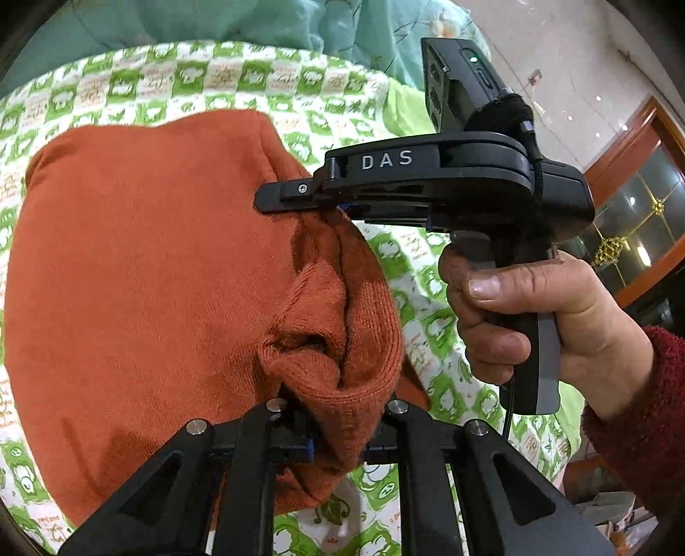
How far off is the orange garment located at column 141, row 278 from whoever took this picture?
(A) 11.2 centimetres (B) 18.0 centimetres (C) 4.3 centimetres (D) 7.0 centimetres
A
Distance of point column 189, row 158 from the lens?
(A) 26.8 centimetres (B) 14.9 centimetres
B
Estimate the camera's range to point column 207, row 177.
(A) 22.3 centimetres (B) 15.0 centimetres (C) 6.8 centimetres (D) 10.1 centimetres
B
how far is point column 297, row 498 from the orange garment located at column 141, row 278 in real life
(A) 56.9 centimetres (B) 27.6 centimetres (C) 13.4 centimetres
C
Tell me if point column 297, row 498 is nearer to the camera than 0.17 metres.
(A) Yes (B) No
A
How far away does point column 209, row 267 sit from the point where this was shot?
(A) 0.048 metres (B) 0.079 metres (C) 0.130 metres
C
